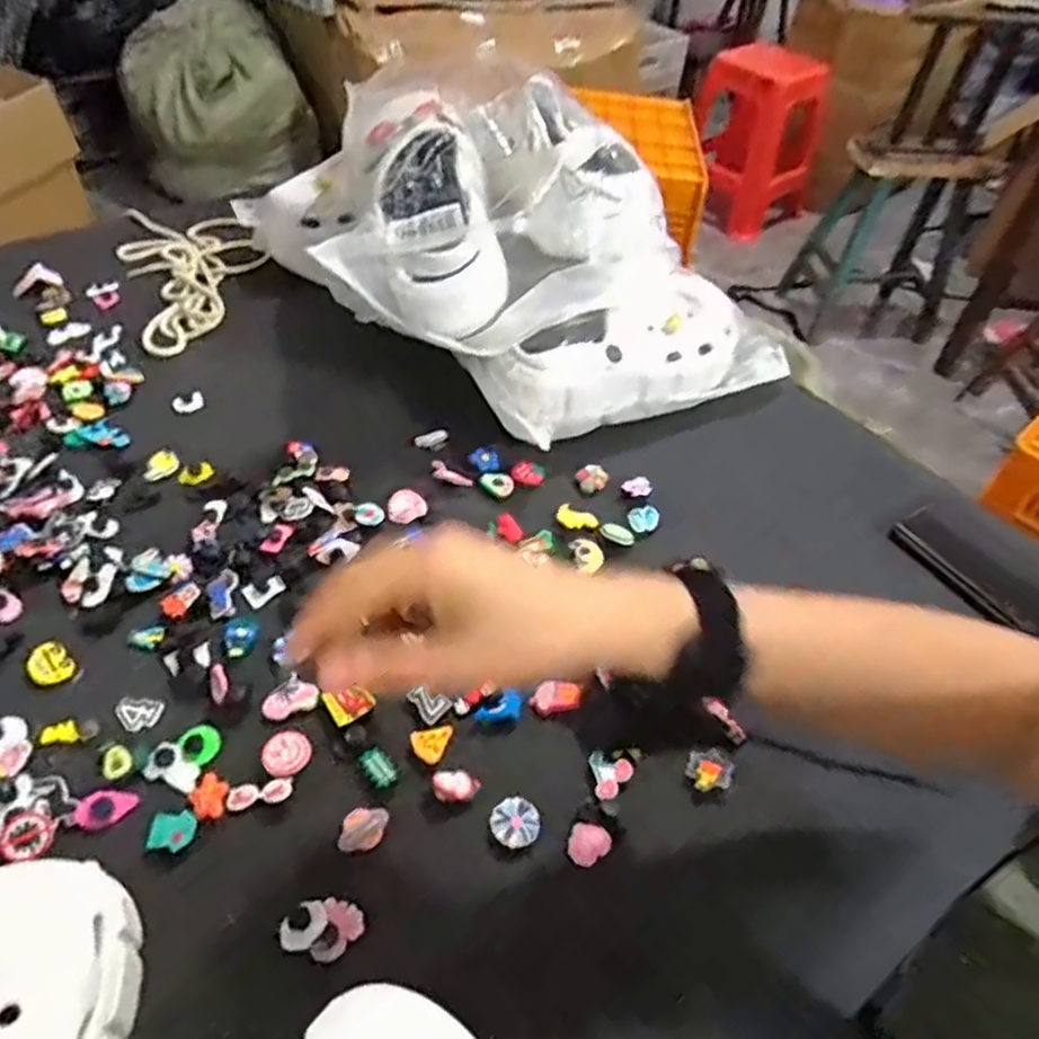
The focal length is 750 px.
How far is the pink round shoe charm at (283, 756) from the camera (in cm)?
43.1
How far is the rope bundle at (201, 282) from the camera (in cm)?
78.2
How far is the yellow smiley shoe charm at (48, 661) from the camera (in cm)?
46.2
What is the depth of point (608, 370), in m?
0.590
